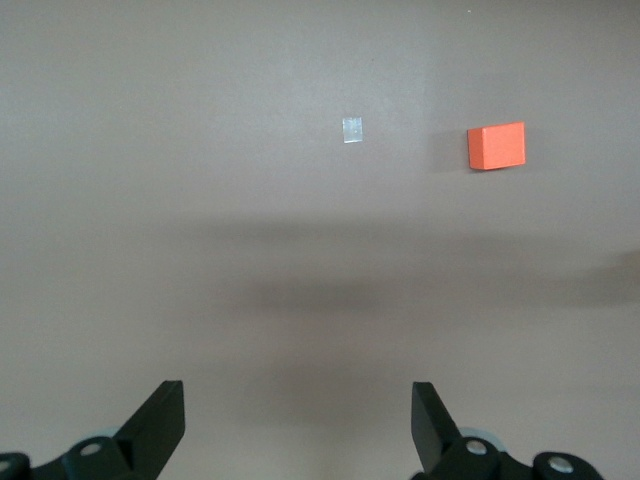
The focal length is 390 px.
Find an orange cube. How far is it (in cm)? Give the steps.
Pixel: (496, 145)
Edges: (469, 150), (524, 143)
Span in the image = sqrt((524 - 469)^2 + (150 - 143)^2) = 55 px
True span ≈ 6.3 cm
Depth = focal length * true span / span in the image = 390 * 6.3 / 55 = 44.7 cm
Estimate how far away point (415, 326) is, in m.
0.55
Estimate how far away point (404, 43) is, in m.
0.47
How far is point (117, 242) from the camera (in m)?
0.53
